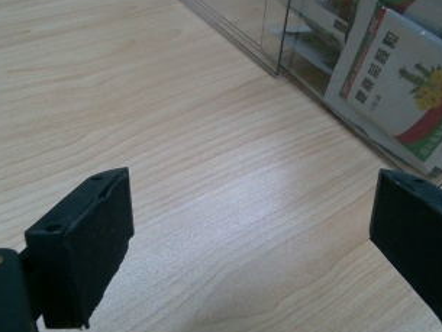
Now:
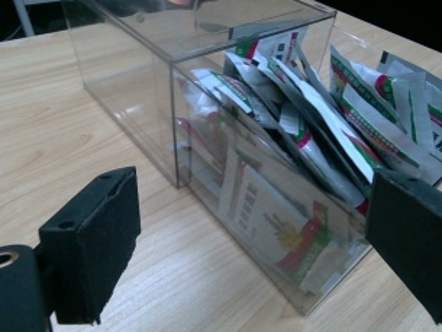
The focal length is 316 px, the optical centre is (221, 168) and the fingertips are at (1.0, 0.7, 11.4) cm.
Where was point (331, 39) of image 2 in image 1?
out of view
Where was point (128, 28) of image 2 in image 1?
out of view
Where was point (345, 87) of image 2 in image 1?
out of view
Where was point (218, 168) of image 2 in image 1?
[340, 31]
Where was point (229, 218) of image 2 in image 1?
[341, 96]
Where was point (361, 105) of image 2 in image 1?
out of view
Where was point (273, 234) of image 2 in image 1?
[408, 93]
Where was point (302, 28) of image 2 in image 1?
out of view
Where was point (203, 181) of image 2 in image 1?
[311, 60]
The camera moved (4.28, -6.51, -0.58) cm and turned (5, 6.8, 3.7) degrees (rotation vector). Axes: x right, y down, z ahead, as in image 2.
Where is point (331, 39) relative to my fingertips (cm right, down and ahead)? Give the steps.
Same point in image 1: out of view, so can't triangulate
Depth: about 25.4 cm
Right of the camera = (x - centre x) * depth / focal length = (331 - 221) * 25.4 / 316 = 8.8 cm
Down from the camera = (y - centre y) * depth / focal length = (39 - 168) * 25.4 / 316 = -10.4 cm
From the fingertips = (right, down, depth) - fingertips = (8.8, -10.4, 25.4) - (1.0, 0.7, 11.4) = (7.8, -11.1, 14.0) cm
If I closed now, would that point be between the fingertips? no
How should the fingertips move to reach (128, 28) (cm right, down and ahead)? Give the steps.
Same point in image 1: out of view, so can't triangulate
Depth: about 19.7 cm
Right of the camera = (x - centre x) * depth / focal length = (128 - 221) * 19.7 / 316 = -5.8 cm
Down from the camera = (y - centre y) * depth / focal length = (28 - 168) * 19.7 / 316 = -8.7 cm
From the fingertips = (right, down, depth) - fingertips = (-5.8, -8.7, 19.7) - (1.0, 0.7, 11.4) = (-6.8, -9.4, 8.3) cm
If I closed now, would that point be between the fingertips? no
